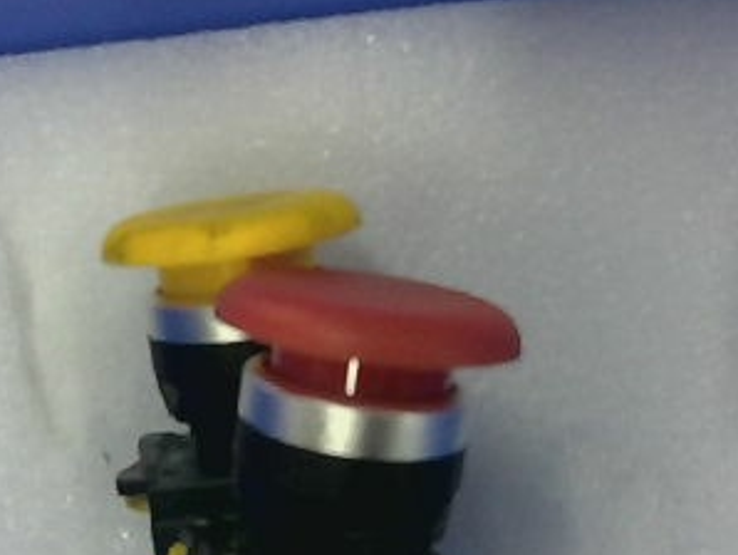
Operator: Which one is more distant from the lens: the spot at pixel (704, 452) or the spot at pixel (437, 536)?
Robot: spot at pixel (704, 452)
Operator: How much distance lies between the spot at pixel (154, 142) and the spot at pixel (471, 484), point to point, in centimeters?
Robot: 8
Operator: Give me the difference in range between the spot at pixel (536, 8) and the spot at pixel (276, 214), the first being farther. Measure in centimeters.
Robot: 3
